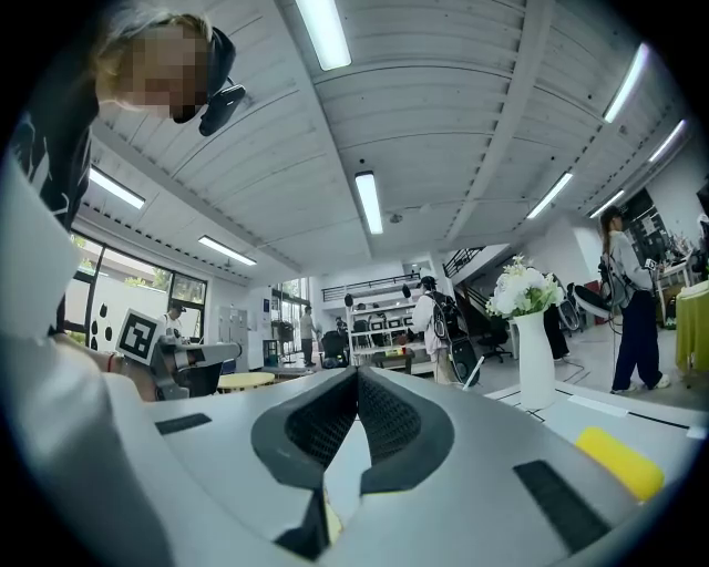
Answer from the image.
The range from the camera to the surface at 335,358 is 3.33 m.
The camera is separated from the surface at 222,199 by 1.80 m.
From the viewpoint of this photo, the surface at 459,216 is 2.76 m away.
